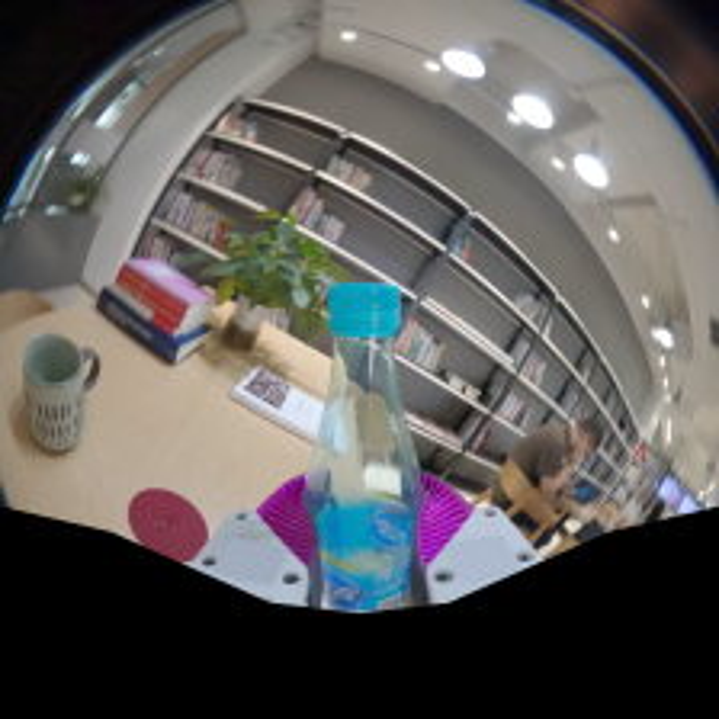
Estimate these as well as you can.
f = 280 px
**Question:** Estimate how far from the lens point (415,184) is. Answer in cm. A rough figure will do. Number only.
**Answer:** 189

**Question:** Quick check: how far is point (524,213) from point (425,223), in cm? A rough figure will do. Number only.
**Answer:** 112

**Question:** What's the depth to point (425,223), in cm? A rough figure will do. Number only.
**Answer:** 202

